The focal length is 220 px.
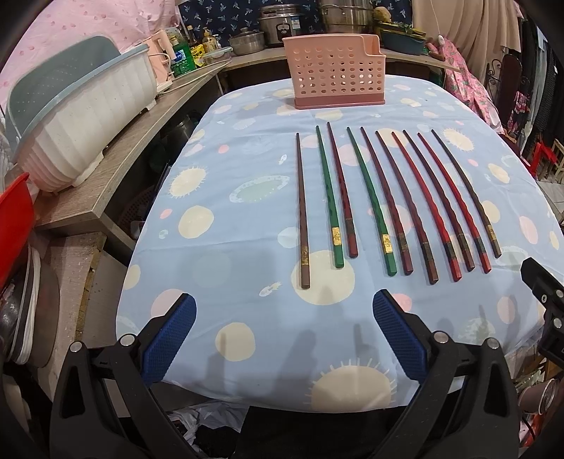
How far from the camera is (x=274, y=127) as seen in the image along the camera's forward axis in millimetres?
340

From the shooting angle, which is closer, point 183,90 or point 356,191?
point 356,191

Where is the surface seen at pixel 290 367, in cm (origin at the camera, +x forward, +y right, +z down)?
(14.1, 0.6, 10.5)

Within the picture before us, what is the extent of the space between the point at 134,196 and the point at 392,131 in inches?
31.19

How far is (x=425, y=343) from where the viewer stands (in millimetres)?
61

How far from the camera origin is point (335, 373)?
132 mm

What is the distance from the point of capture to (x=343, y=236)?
20.1 cm

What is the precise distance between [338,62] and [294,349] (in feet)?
1.368

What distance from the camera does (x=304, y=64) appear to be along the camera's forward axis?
0.298 metres

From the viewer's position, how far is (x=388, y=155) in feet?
0.826

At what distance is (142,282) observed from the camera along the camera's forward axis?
20.9 cm

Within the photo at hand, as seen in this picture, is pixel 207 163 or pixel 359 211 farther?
pixel 207 163

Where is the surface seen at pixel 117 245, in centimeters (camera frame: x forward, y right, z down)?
(32.5, -31.4, 3.2)

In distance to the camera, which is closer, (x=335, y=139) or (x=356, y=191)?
(x=356, y=191)

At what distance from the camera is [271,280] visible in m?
0.188

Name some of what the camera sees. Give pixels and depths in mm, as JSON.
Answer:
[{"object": "light blue cloth", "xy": [225, 247], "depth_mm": 218}, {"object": "pink perforated plastic utensil holder", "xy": [336, 72], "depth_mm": 304}]

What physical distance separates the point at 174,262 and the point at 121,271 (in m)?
0.229

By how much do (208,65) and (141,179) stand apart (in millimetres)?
532
